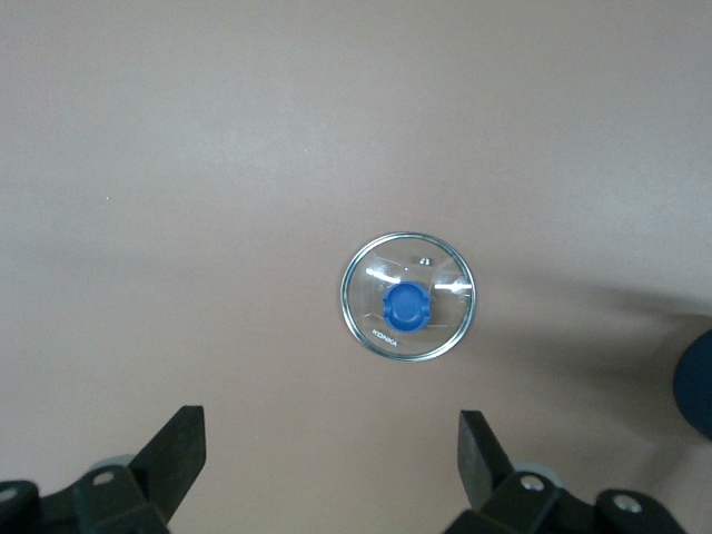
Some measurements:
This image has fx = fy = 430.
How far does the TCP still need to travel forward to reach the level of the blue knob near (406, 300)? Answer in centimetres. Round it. I'd say 35 centimetres.
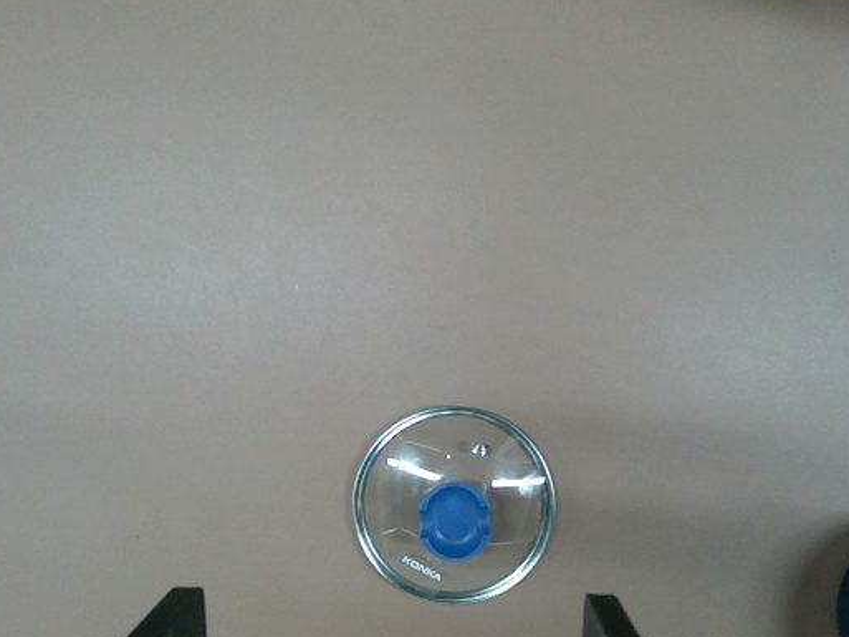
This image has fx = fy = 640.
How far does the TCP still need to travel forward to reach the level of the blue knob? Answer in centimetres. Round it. I'd say 33 centimetres.
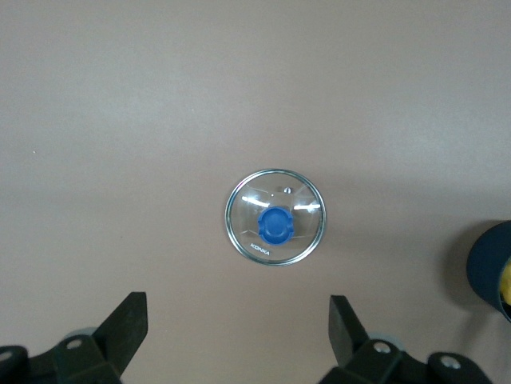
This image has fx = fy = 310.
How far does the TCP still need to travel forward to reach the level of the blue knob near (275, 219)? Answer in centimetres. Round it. I'd say 32 centimetres.
